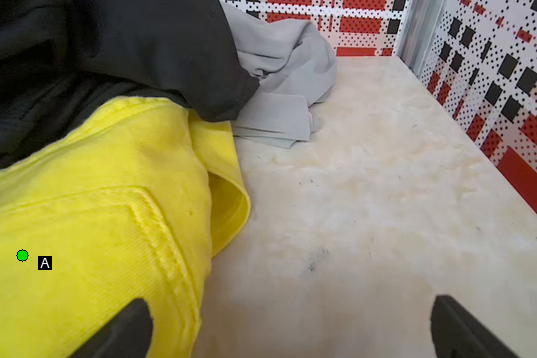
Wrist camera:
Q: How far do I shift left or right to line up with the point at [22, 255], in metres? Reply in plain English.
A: 0.10 metres to the left.
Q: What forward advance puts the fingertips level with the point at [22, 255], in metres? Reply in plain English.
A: 0.02 metres.
